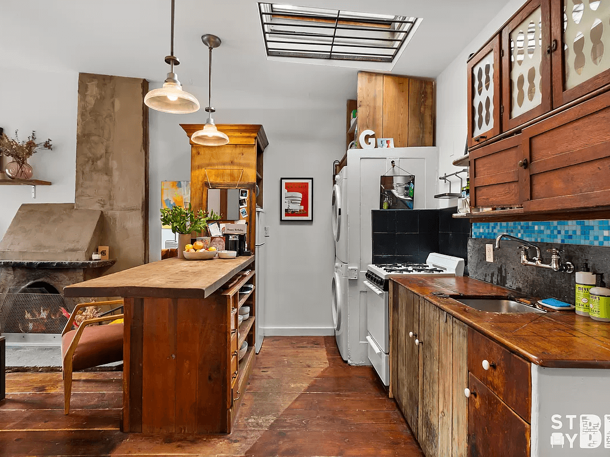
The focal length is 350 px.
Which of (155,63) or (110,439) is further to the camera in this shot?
(155,63)

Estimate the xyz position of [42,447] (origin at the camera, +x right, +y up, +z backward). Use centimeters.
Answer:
(-150, -125, -200)

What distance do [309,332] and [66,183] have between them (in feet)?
10.6

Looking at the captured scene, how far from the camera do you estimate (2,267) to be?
12.0 ft

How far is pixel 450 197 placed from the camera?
9.07 feet

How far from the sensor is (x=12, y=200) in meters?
3.95

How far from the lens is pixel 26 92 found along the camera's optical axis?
3935 mm

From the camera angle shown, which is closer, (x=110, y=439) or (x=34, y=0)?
(x=110, y=439)

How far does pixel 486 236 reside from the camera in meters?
2.41

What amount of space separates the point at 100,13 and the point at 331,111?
239 centimetres

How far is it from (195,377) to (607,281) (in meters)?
2.12

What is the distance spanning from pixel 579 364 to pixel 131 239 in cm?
395

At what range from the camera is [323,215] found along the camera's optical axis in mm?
4121

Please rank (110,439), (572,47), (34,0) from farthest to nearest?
(34,0), (110,439), (572,47)

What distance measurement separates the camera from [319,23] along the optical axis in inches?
108

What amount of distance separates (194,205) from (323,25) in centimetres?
200

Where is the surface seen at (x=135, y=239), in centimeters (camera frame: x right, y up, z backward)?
(-188, -12, -389)

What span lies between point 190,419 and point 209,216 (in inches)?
71.1

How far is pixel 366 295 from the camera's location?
10.6 ft

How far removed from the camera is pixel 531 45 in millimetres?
1563

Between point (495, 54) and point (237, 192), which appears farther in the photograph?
point (237, 192)

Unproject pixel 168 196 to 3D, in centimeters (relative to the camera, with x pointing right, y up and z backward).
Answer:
(-155, 37, -401)

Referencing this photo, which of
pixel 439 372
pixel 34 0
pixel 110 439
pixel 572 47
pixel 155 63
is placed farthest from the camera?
pixel 155 63
